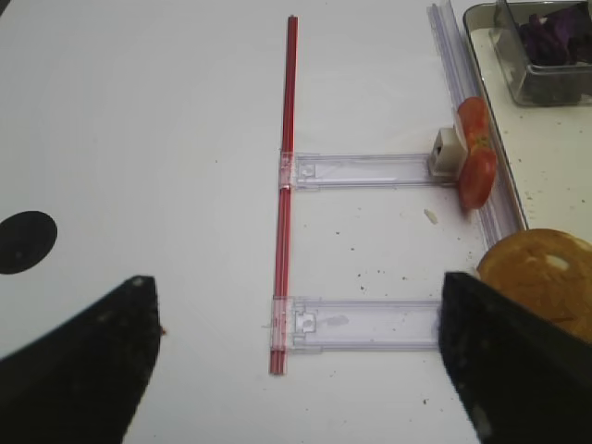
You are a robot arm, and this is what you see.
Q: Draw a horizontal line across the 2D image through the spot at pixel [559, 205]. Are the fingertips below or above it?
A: Below
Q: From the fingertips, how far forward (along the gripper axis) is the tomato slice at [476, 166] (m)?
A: Approx. 0.226 m
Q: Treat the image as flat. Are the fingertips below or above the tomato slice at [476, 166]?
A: Below
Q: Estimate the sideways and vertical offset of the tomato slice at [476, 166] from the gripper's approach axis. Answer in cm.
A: Right 13.7 cm / down 3.1 cm
